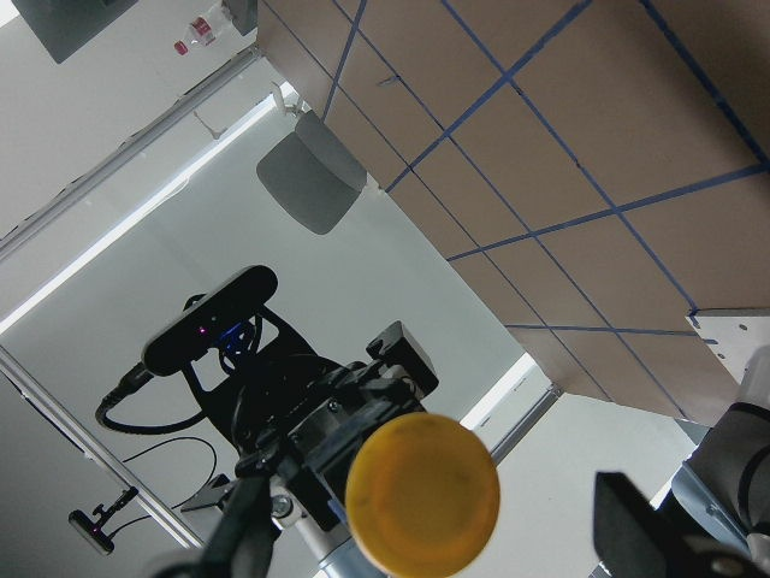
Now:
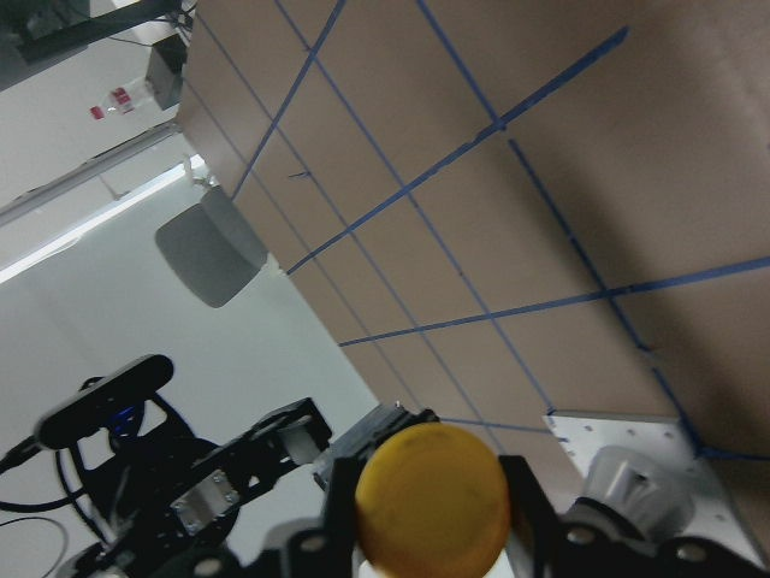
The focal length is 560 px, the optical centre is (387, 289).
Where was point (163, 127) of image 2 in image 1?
[245, 52]
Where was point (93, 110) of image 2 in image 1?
[177, 45]
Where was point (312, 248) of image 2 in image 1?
[409, 160]
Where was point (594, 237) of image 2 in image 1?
[752, 96]
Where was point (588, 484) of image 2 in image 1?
[745, 388]
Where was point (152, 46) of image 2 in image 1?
out of view
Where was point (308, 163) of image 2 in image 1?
[396, 64]
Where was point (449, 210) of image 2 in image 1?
[560, 91]
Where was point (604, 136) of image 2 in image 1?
out of view
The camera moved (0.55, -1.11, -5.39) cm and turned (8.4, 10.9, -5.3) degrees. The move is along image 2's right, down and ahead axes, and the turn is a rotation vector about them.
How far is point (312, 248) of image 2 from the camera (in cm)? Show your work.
Match in image 1: (409, 160)
Lens distortion: small
Without the rotation = (409, 160) rotated by (-8.4, -10.9, 5.3) degrees = (310, 241)
Parallax in y = 241 - 248 = -7 px, too small to triangulate
Estimated depth ≈ 125.7 cm
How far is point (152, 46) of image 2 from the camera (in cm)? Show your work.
Match in image 1: out of view, so can't triangulate
Estimated depth ≈ 127.2 cm
